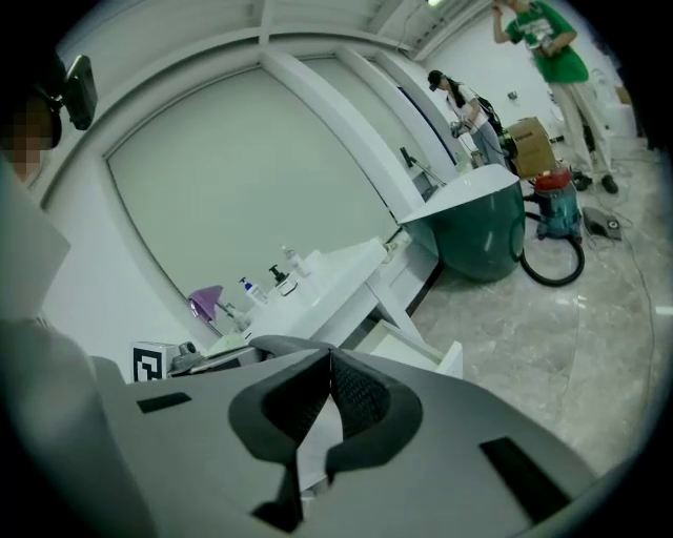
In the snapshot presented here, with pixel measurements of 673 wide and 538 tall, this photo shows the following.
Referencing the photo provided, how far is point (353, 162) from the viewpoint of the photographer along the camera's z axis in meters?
1.112

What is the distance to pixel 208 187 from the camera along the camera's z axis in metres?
0.748

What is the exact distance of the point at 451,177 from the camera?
1.407 meters

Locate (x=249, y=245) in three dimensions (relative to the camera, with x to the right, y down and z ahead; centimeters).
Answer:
(-49.2, -15.9, 87.0)

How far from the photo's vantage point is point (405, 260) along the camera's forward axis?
3.470 feet

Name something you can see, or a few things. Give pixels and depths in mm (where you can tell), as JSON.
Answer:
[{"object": "green tub", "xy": [484, 225]}, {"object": "drawer", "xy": [420, 351], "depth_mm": 341}, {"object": "vacuum", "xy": [557, 211]}]

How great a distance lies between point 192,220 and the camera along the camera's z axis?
2.389 ft

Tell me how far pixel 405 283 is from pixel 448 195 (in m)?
0.815

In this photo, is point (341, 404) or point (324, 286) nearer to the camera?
point (341, 404)

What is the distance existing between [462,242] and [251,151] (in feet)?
4.385

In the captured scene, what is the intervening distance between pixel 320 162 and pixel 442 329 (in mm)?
1383

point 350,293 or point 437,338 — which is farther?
point 437,338

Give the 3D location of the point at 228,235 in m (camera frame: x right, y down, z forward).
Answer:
(-0.608, -0.212, 0.819)

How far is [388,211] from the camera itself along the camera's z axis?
125.3 centimetres

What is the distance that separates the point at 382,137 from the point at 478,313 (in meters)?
1.655

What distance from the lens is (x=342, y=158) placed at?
1073 millimetres

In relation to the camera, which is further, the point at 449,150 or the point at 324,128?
the point at 449,150

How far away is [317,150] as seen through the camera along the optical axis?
996mm
